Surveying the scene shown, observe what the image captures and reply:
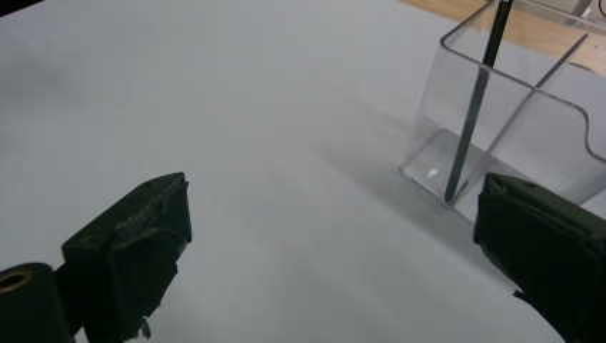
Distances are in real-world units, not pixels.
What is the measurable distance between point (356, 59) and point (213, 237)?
20.8 cm

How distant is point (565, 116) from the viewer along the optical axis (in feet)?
0.38

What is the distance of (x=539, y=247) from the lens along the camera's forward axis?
70mm

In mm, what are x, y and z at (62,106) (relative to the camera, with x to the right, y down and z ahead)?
(-220, -61, 283)

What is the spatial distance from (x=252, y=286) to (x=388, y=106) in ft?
0.57

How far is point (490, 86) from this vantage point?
0.13 m

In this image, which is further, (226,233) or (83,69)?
(83,69)

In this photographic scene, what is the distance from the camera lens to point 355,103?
0.856 ft

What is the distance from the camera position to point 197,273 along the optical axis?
189 mm

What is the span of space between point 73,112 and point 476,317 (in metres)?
0.35

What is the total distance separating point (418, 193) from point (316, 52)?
0.17m

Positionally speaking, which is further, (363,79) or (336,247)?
(363,79)

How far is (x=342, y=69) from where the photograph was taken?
28.7 centimetres

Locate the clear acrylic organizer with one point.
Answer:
(500, 135)

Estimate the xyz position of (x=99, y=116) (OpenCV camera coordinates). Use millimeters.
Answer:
(-179, -49, 273)

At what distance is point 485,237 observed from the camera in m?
0.09

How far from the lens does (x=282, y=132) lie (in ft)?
0.81

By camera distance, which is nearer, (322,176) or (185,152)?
(322,176)
